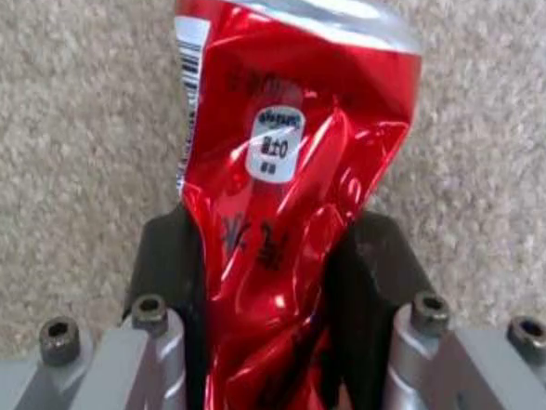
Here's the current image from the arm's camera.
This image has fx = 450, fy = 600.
Input: The point at <480, 20> and the point at <394, 405>: which of them is farther from the lens? Tell me briefly.
Output: It would be the point at <480, 20>.
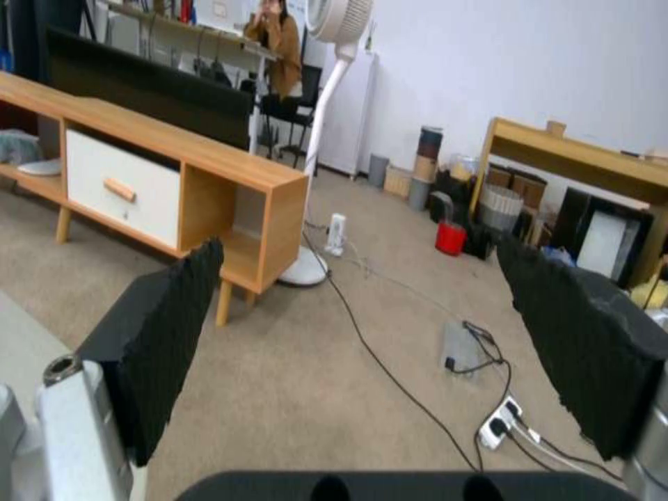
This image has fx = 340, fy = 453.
Input: The point at <451, 202> and the point at <522, 217>: which of them is farther from the lens? Tell me briefly.
Output: It would be the point at <522, 217>.
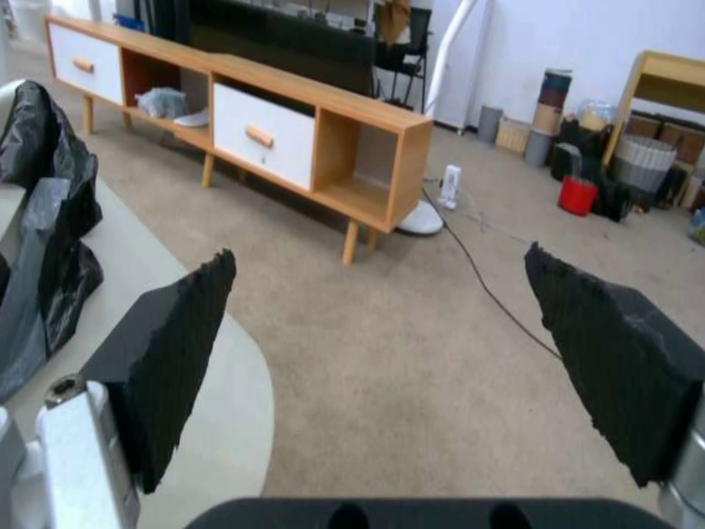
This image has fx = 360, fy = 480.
Input: The point at <353, 144> and the point at <417, 97>: which of them is farther from the lens? Tell me briefly.
Output: It would be the point at <417, 97>.
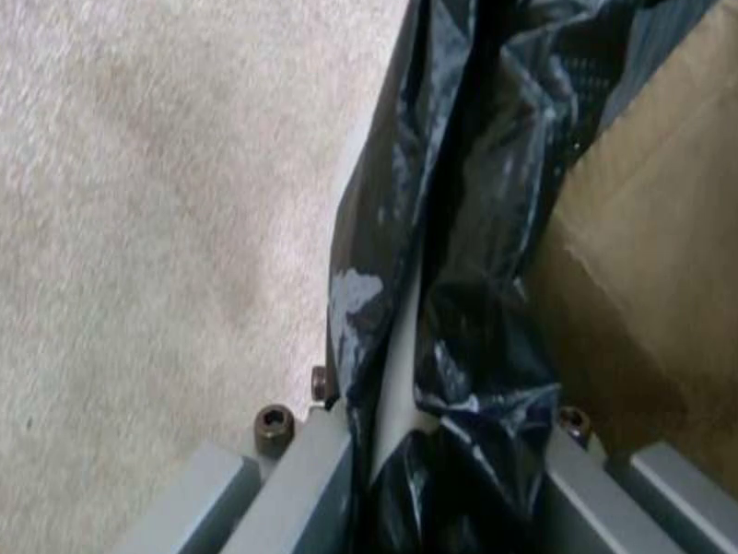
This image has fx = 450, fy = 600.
Input: The point at <295, 190> and the point at <160, 184>: which of them is farther from the lens? Tell me briefly.
Output: It would be the point at <295, 190>.
